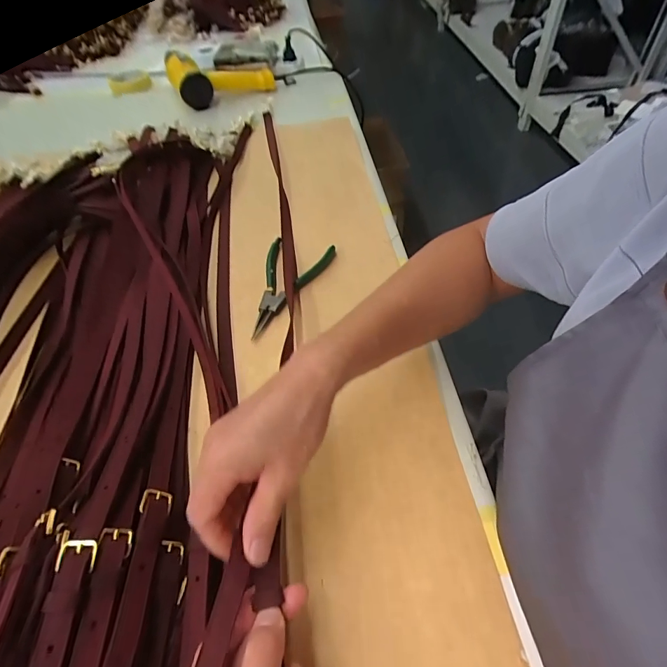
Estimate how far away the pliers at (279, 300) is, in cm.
52.1
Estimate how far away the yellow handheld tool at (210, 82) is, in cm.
96.2
